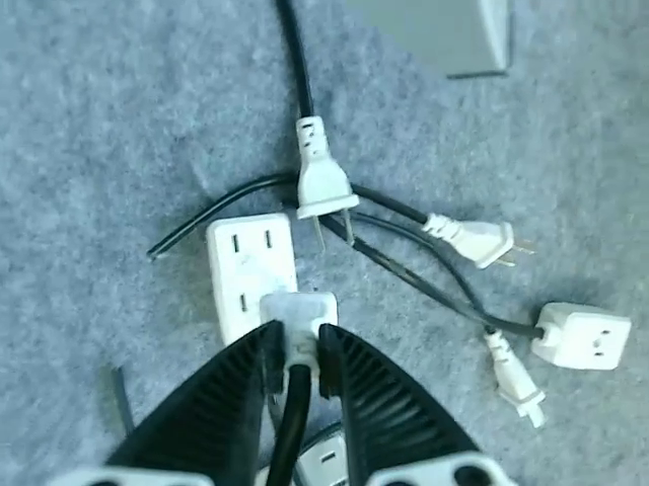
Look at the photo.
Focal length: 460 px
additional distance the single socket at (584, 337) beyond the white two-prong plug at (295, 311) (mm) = 91
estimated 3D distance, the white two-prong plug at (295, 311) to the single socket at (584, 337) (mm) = 165
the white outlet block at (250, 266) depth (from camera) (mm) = 167
